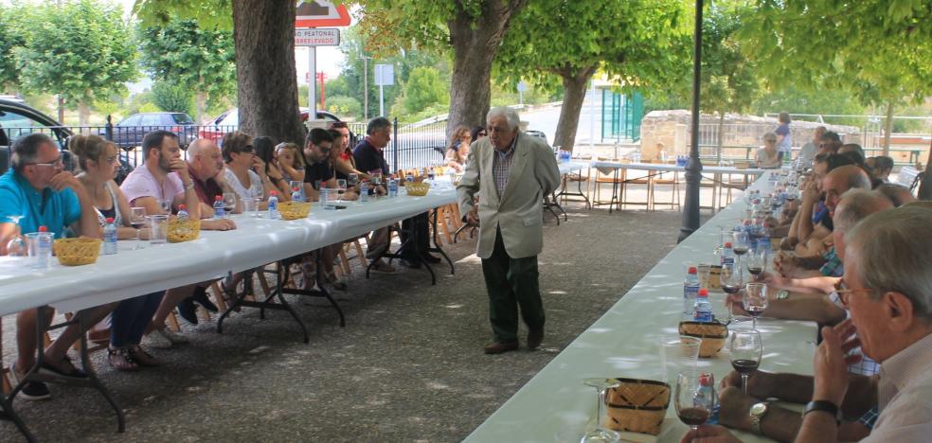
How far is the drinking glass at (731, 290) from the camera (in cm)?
403.5
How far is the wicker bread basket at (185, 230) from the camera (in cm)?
597.7
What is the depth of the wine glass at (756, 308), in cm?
369.9
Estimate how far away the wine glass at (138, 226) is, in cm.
601.2
